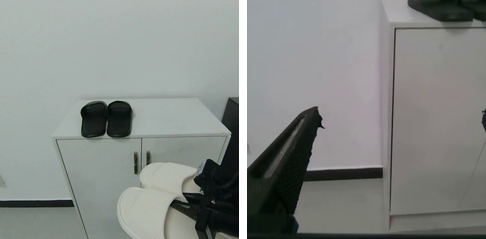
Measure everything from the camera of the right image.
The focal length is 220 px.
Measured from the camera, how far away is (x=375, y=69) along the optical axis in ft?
1.68

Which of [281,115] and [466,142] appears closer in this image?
[466,142]

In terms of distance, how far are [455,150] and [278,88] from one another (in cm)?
42.9

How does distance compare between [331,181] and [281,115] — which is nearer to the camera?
[281,115]

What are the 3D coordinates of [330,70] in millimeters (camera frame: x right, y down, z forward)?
(-83, -116, 516)

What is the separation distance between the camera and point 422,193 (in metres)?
0.50

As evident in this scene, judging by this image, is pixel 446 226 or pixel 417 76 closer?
pixel 417 76

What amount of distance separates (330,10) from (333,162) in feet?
1.40

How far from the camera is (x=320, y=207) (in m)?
0.67

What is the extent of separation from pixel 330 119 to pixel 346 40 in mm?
212

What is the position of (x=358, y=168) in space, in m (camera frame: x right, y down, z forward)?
(-0.023, 0.156, 0.697)

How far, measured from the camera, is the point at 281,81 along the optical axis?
1.742 feet

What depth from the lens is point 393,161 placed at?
1.362 feet

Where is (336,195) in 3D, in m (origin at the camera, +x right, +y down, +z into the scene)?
(-0.094, 0.239, 0.686)

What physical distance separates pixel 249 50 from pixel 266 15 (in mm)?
88

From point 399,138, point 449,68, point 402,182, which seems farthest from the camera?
point 402,182

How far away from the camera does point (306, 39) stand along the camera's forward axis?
47.9cm

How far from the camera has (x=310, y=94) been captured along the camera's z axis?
55.0 centimetres

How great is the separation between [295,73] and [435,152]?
0.36m

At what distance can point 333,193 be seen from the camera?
0.69 metres

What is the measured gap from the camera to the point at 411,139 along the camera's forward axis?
1.247ft

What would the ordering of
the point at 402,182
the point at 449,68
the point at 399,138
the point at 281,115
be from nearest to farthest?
the point at 449,68 < the point at 399,138 < the point at 402,182 < the point at 281,115

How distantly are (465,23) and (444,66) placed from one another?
6.0 centimetres
